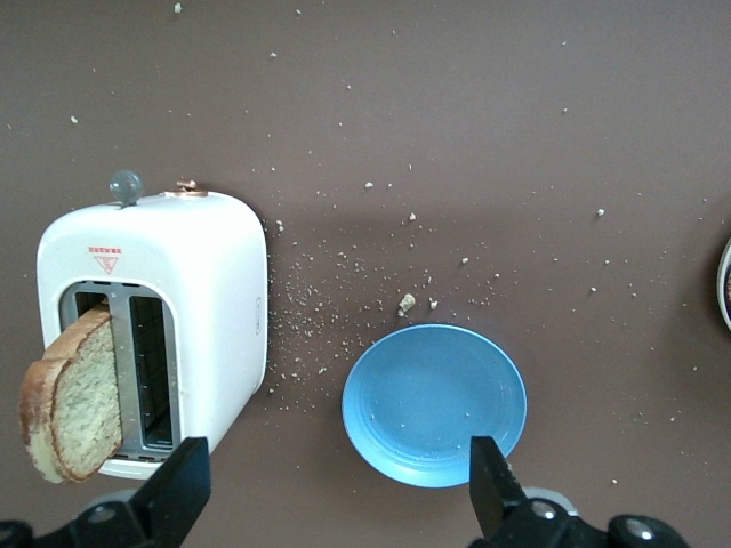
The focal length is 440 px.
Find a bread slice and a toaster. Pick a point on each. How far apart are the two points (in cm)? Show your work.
Bread slice: at (70, 399), depth ≈ 28.7 cm
Toaster: at (176, 257), depth ≈ 30.9 cm
Gap across the image ≈ 11.2 cm
Depth gap = 30.9 - 28.7 = 2.2 cm
Total distance = √(gap across the image² + depth gap²) = √(11.2² + 2.2²) = 11.4 cm
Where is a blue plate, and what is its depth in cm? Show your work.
Location: (432, 387)
Edge pixels: (361, 453), (505, 355)
Size in the image = √((505 - 361)² + (453 - 355)²) = 174 px
True size ≈ 19.5 cm
Distance from the camera = focal length × true size / size in the image = 440 × 19.5 / 174 = 49.3 cm
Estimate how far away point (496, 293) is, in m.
0.46
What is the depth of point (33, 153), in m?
0.46
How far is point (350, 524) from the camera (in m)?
0.55
